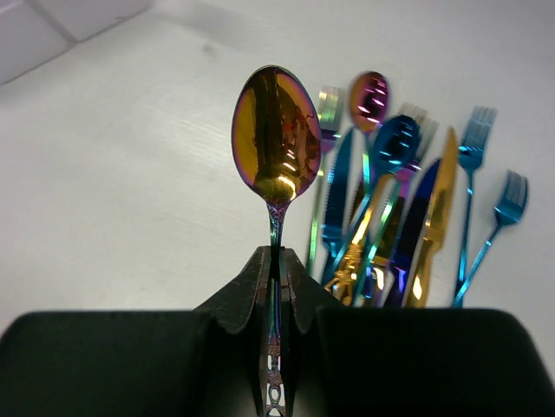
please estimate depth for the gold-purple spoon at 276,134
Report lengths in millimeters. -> 126 mm
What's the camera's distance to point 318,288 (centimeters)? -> 10 cm
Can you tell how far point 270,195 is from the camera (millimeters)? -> 137 mm
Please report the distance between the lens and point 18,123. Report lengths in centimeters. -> 35 cm
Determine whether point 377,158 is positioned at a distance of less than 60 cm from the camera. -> Yes
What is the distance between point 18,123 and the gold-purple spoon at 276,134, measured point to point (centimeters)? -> 35 cm
